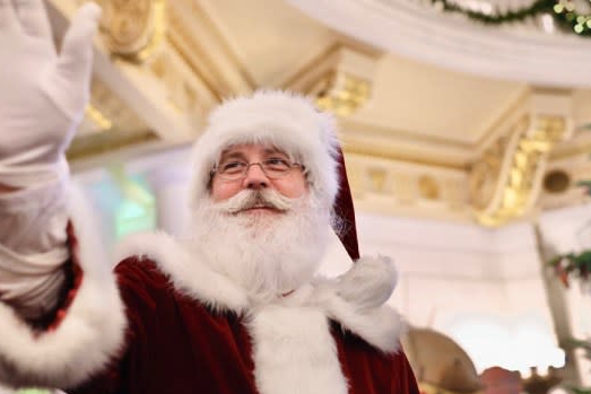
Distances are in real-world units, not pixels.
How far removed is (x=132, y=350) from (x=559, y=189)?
9.05m

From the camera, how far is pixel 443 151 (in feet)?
31.8

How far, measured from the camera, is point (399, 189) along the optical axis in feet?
30.8

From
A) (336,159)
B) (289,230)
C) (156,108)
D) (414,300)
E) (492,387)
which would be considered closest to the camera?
(289,230)

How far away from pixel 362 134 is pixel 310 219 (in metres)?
7.35

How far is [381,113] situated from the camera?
8.96m

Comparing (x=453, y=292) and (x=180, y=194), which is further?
(x=453, y=292)

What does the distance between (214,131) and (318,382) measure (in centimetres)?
83

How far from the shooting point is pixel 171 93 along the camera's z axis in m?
6.59

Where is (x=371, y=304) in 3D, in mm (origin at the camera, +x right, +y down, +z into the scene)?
(185, 264, 1839)

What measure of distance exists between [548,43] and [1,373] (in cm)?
810

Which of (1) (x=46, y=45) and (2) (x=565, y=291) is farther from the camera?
(2) (x=565, y=291)

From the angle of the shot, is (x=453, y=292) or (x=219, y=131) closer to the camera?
(x=219, y=131)

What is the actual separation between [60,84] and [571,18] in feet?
27.2

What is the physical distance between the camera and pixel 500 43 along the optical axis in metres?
8.23

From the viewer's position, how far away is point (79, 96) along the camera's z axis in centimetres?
114

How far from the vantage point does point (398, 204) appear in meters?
9.30

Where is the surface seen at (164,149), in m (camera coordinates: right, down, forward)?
(-1.19, -0.43, 6.81)

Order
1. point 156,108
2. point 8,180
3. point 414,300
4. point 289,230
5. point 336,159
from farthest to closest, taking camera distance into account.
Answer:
point 414,300 > point 156,108 > point 336,159 > point 289,230 > point 8,180

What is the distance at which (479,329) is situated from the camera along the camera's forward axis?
9114 mm

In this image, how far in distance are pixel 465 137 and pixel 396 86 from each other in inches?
63.5

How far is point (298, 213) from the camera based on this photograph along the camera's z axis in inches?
75.6

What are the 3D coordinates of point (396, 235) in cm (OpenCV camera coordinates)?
(123, 47, 924)
